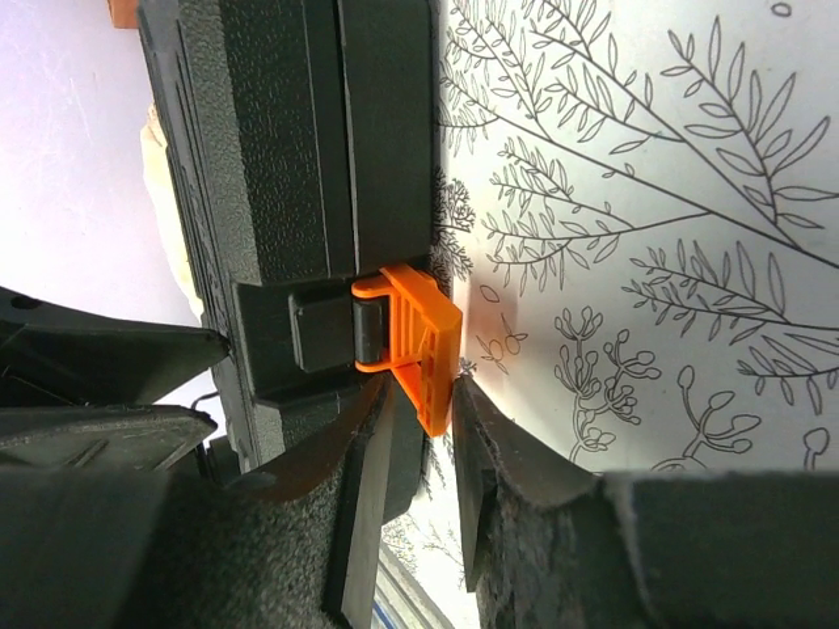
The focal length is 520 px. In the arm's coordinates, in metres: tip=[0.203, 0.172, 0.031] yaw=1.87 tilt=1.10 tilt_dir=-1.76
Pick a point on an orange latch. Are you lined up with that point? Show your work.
Orange latch: at (421, 357)
Going straight down, the gripper lands at: (422, 384)
Offset right in the image ≈ -0.001 m
Offset up in the image ≈ 0.009 m
Image right, in the arm's axes = (cos(yaw), sin(yaw)) = (cos(1.87), sin(1.87)) = (-0.295, 0.956)
Image up, in the arm's axes = (-sin(yaw), cos(yaw)) = (-0.956, -0.295)
Move = offset right × image right + offset up × image up = -0.001 × (-0.295, 0.956) + 0.009 × (-0.956, -0.295) = (-0.008, -0.004) m
New position = tip + move = (0.203, 0.172) + (-0.008, -0.004) = (0.195, 0.168) m
Distance to move = √((-0.008)² + (-0.004)²) = 0.009 m
Lined up (within 0.02 m)? 0.009 < 0.02, so yes
